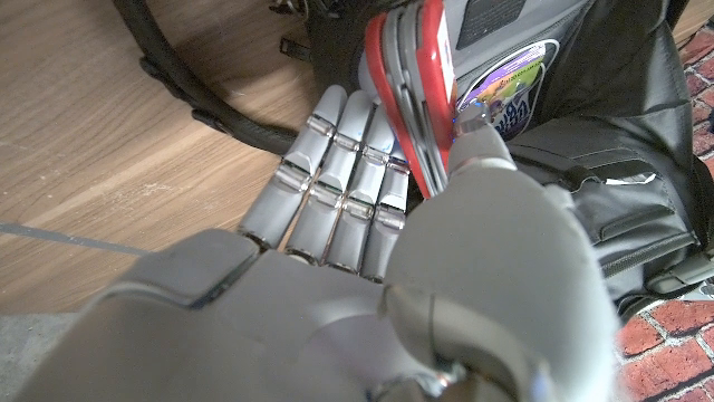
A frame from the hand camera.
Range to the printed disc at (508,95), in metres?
0.343
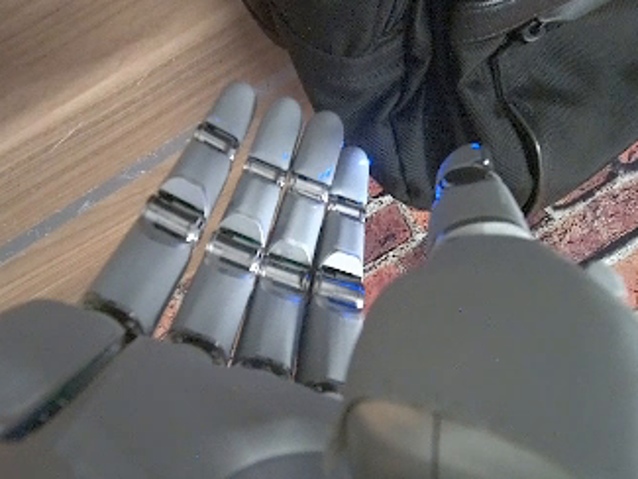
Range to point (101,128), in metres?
0.303
